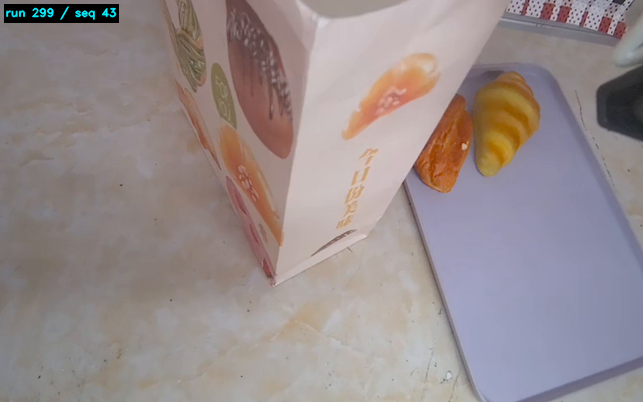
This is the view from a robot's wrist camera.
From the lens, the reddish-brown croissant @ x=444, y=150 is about 42.0 centimeters away.
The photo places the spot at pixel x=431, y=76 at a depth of 20.1 centimeters.
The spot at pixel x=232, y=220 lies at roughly 38.4 centimeters from the camera.
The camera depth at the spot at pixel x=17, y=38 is 44.0 centimeters.
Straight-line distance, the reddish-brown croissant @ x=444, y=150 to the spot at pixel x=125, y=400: 37.1 centimeters.
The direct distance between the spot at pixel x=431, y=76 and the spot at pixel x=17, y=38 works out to 44.7 centimeters.
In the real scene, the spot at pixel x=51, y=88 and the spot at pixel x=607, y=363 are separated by 62.6 centimeters, point to point.
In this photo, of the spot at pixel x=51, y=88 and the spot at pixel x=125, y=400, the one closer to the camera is the spot at pixel x=125, y=400.
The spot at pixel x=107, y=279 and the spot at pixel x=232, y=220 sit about 11.7 centimeters from each other.
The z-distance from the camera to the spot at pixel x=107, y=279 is 34.2 centimeters.
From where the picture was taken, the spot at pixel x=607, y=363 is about 37.0 centimeters away.
